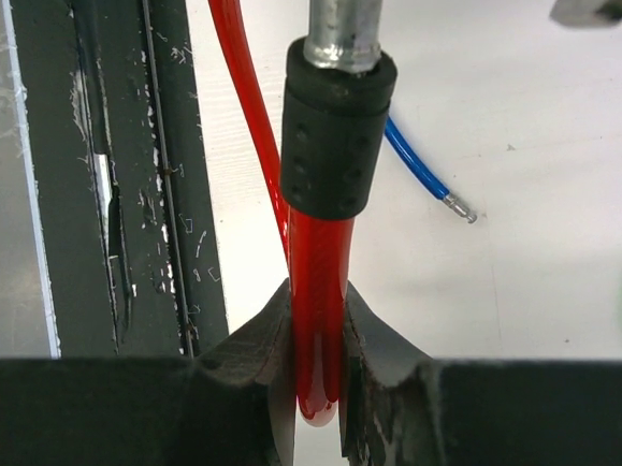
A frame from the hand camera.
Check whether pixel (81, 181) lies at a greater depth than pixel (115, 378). Yes.
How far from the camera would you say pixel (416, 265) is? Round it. 14 in.
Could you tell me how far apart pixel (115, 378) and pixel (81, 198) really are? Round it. 16 in.
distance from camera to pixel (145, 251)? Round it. 15 in.
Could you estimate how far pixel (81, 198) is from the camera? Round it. 15 in.
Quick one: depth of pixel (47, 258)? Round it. 16 in.
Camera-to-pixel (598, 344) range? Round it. 14 in.
